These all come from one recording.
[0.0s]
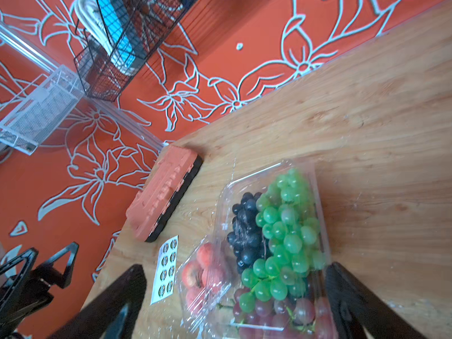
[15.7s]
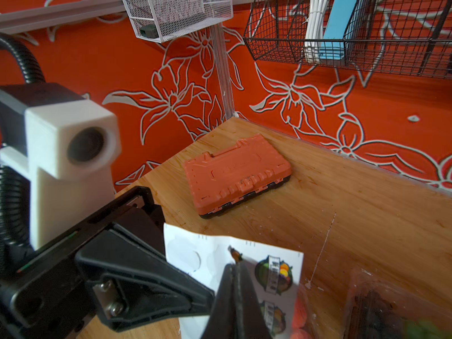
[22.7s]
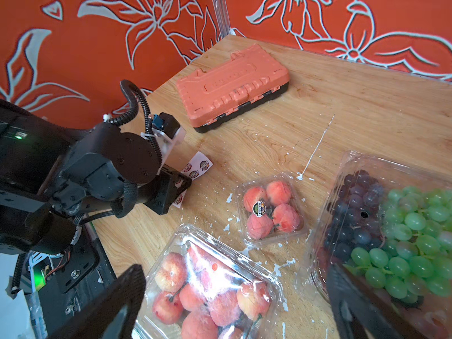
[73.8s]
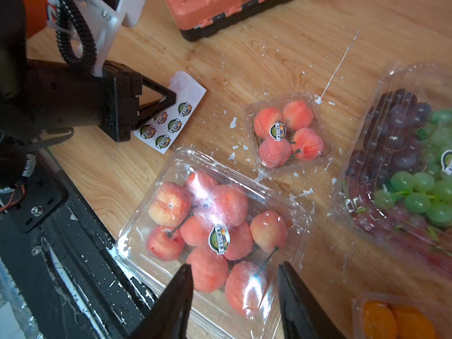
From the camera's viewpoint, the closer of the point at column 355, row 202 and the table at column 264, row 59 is the point at column 355, row 202.
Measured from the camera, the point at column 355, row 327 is 0.19 m away.
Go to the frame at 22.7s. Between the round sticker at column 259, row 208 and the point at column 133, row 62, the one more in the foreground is the round sticker at column 259, row 208.
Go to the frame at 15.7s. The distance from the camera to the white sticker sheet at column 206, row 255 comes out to 0.10 m.
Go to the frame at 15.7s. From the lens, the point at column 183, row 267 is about 0.11 m away.
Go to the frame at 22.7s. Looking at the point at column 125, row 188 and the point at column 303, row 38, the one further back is the point at column 303, row 38.
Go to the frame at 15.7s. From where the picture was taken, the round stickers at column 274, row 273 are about 0.09 m away.
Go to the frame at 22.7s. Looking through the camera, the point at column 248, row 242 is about 0.32 m away.
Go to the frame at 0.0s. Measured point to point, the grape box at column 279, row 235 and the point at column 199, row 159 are 0.41 m apart.
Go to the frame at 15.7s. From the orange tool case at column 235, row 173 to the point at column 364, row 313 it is 0.35 m.
